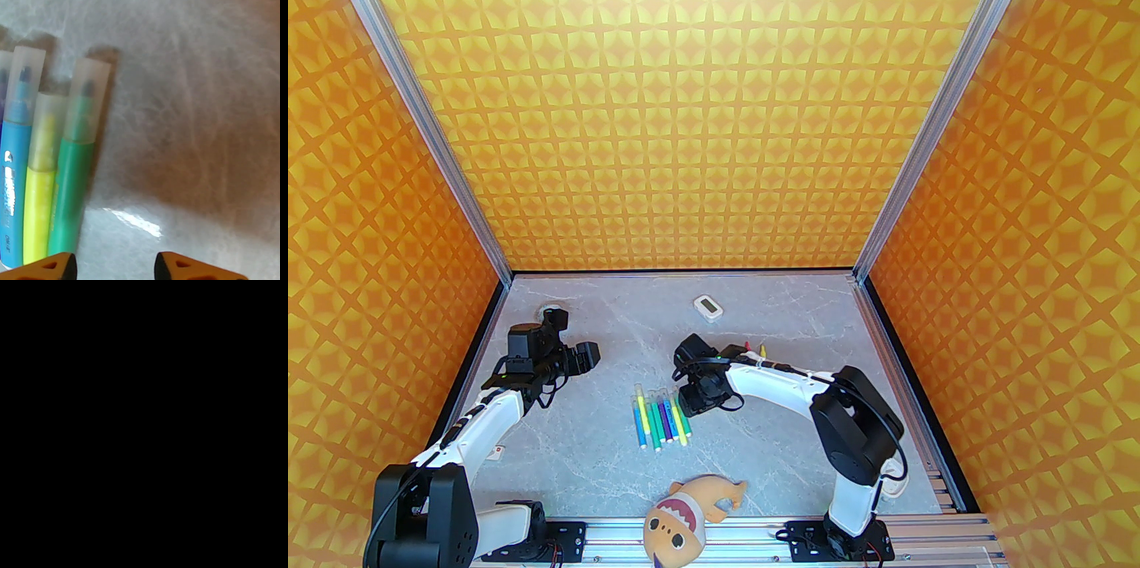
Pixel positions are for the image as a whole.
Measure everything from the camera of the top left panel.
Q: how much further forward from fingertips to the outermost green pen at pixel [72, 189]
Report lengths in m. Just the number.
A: 0.029
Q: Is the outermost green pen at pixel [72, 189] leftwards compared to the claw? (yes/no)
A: Yes.
